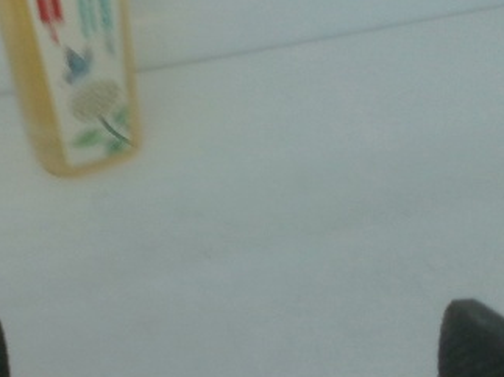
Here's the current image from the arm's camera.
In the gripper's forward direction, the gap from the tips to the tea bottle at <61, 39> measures 9.1 inches.
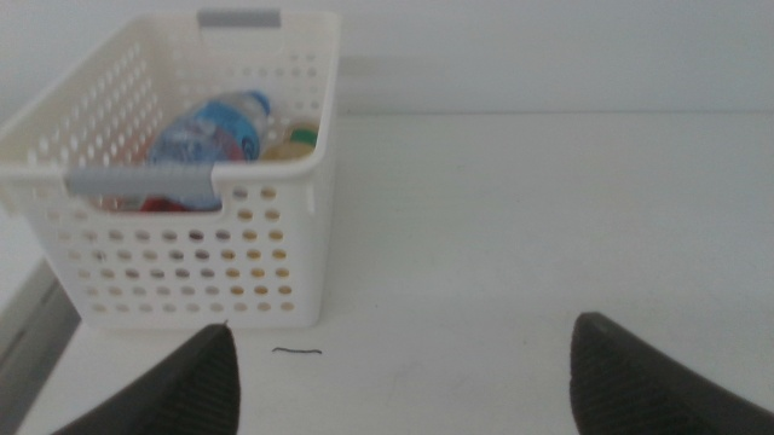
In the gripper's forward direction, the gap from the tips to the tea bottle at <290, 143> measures 14.2 inches.
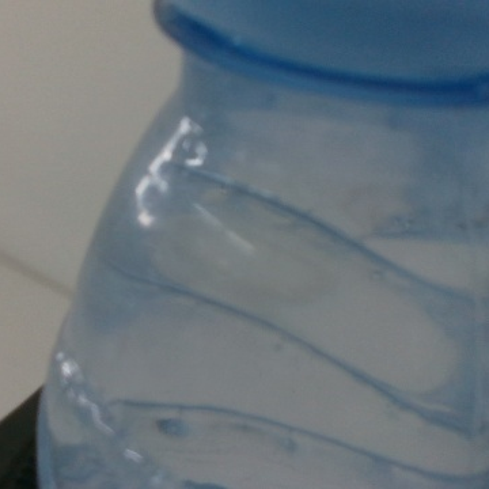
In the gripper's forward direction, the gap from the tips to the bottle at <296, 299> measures 5.3 inches.
